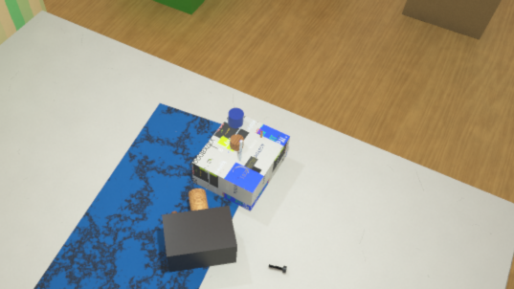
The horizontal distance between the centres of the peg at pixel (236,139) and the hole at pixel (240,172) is 58 millimeters.
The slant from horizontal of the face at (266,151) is 0 degrees.
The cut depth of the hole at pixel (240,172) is 3 millimeters.
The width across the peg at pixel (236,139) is 24 millimeters.
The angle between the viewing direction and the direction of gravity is 38 degrees.
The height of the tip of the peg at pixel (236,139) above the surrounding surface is 17 millimeters.
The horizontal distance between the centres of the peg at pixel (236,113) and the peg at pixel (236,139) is 53 millimeters.
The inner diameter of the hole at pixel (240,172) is 28 millimeters.
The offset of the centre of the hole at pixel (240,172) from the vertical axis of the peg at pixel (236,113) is 110 millimeters.
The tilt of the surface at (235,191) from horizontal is 90 degrees.
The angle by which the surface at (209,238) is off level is 0 degrees.
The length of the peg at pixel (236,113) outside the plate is 24 millimeters.
